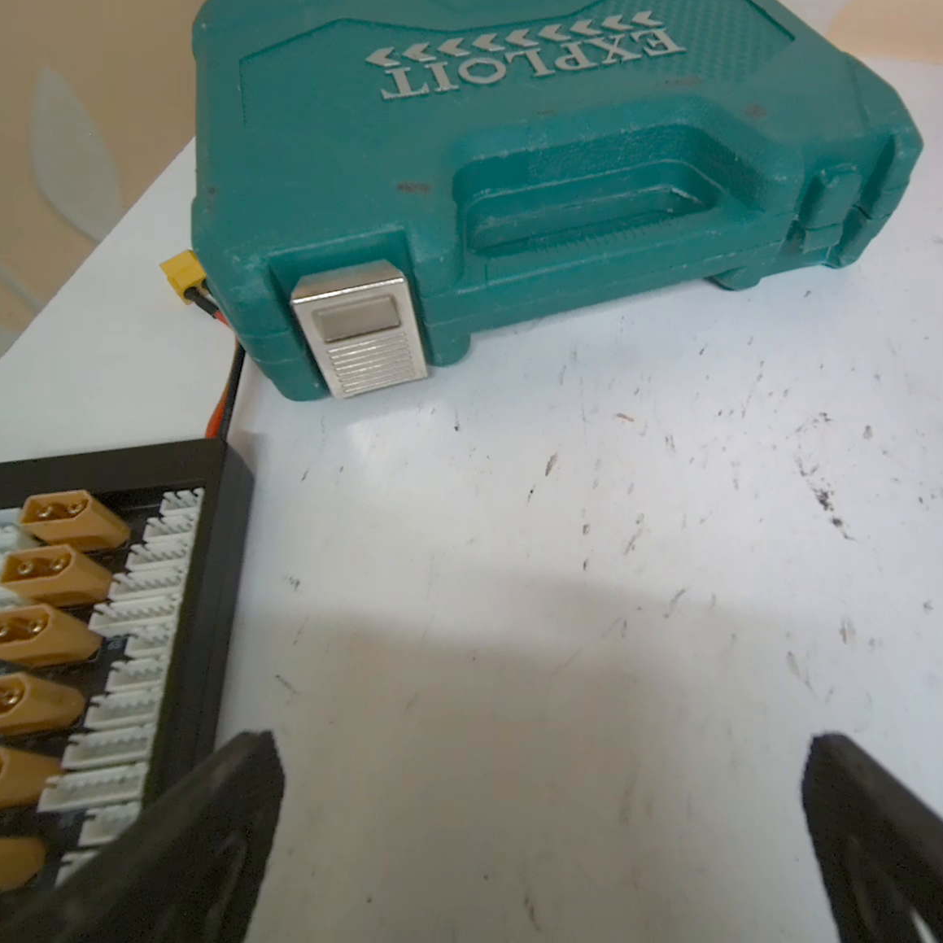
Hey, is the black connector board at pixel (x=179, y=490) within 0.3 meters of your fingertips right now? Return a boolean.
Answer: True
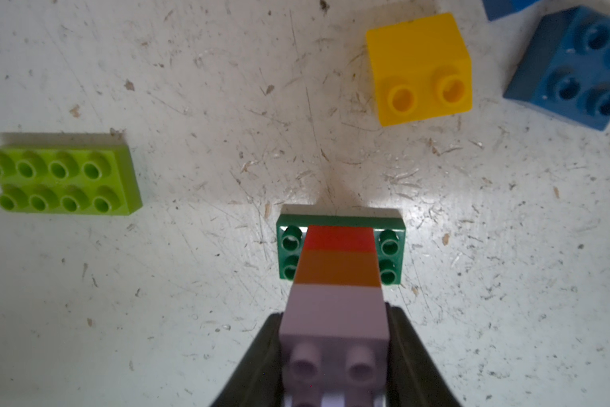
Hey, is the blue brick at pixel (x=586, y=58) within 0.2 meters of your fingertips right now? Return a boolean.
Answer: True
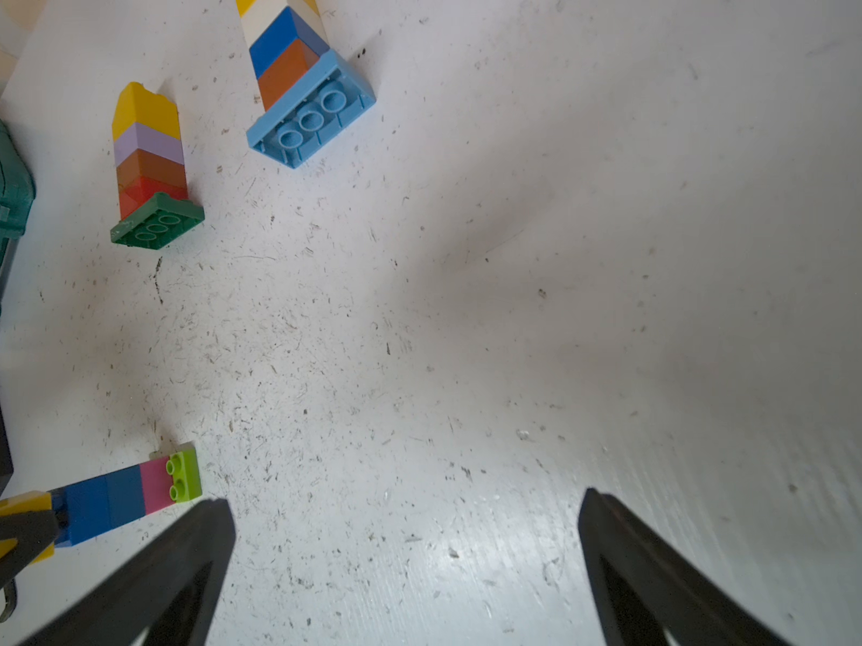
Hey, is the lego column at pixel (x=313, y=90) within 0.39 meters of your fingertips right now? Return a boolean.
Answer: True
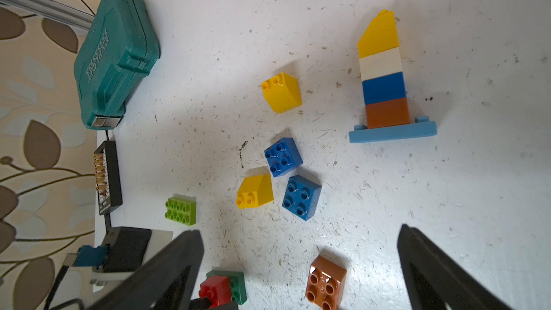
Hey, is the bright blue brick at pixel (x=302, y=190) within 0.06 meters of your fingertips right now? Return a boolean.
Answer: False
